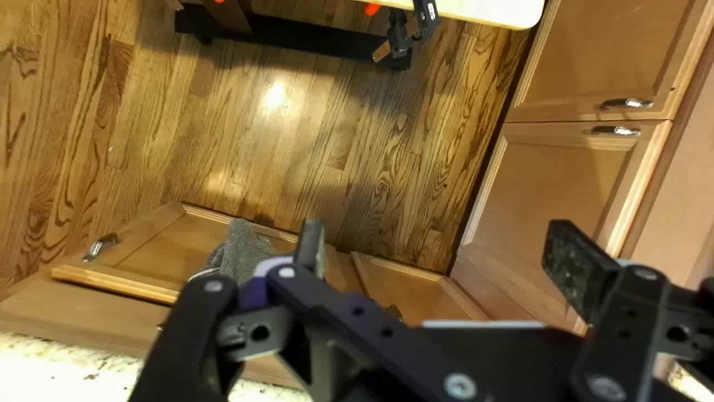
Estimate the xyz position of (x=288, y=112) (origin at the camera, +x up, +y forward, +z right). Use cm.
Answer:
(29.1, 133.5, -22.9)

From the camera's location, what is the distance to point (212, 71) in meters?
1.285

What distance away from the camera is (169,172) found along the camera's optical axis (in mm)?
1315

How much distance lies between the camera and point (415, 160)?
4.617 feet

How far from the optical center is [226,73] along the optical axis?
1292 mm

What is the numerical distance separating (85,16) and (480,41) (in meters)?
1.223

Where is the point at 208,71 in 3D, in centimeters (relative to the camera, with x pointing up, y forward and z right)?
(41.0, 128.3, -47.0)

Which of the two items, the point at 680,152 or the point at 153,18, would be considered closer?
the point at 680,152

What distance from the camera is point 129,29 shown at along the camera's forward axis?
1232 mm

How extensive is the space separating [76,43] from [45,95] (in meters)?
0.182

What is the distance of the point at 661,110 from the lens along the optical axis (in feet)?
2.406

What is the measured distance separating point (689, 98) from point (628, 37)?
0.239m

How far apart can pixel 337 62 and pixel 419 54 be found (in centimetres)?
27.5

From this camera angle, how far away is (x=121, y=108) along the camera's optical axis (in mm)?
1264

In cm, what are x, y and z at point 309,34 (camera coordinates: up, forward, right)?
(51.7, 126.7, -15.2)

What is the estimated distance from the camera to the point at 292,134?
1.347m

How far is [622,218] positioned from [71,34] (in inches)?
58.89

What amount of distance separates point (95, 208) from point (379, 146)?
0.932 meters

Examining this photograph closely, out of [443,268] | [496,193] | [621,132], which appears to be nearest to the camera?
[621,132]

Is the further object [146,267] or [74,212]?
[74,212]

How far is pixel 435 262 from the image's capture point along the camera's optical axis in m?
1.471

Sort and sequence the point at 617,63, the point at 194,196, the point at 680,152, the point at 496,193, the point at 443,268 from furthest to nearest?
the point at 443,268, the point at 194,196, the point at 496,193, the point at 617,63, the point at 680,152

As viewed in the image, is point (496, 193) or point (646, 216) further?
point (496, 193)
